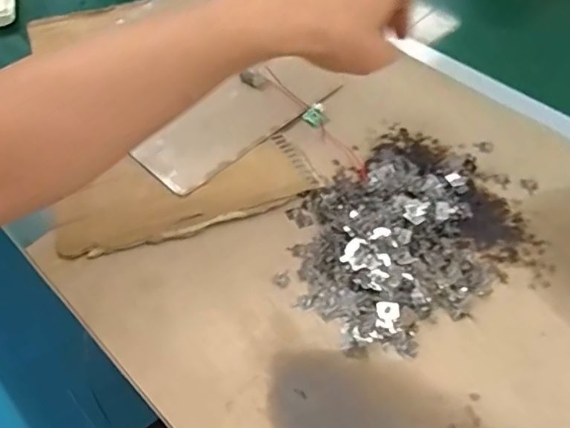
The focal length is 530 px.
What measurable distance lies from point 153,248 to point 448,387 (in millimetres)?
236

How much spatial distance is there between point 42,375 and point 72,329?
7.4 centimetres

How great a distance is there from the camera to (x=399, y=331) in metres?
0.374

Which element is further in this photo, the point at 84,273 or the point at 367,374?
the point at 84,273

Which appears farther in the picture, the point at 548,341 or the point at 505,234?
the point at 505,234

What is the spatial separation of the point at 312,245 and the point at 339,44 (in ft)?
0.495

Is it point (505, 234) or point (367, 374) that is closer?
point (367, 374)

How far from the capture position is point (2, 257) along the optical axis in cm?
59.7

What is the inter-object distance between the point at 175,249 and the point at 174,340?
0.256ft

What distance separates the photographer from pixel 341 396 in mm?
353

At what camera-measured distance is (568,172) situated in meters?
0.470

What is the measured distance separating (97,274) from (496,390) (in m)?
0.296

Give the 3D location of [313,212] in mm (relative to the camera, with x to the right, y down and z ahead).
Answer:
(21, -1, 437)

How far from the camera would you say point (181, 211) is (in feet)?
1.384

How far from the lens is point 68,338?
0.673 metres

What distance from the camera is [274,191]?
44.0 centimetres

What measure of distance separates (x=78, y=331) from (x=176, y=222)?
35.7 centimetres

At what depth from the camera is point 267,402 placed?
0.347 metres

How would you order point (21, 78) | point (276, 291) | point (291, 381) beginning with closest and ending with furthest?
point (21, 78), point (291, 381), point (276, 291)

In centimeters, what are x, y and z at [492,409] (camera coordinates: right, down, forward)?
(13.1, 12.6, 35.0)

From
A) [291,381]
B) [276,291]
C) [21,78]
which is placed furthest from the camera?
[276,291]

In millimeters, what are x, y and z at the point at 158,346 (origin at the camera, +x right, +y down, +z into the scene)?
(-92, 96, 368)

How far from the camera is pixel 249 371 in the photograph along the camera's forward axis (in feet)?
1.172
